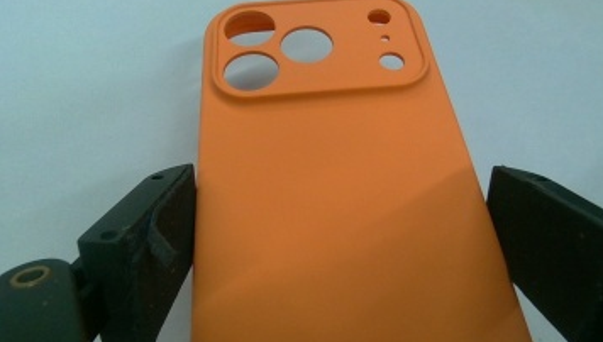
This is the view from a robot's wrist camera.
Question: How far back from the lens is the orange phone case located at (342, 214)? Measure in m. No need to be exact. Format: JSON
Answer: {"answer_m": 0.09}

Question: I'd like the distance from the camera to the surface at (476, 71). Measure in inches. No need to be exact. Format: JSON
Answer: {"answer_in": 7}

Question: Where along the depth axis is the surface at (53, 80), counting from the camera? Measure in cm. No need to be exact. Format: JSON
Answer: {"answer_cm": 14}

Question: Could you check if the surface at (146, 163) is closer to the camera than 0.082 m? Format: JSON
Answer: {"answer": false}

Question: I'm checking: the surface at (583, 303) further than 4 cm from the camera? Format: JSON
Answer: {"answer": true}

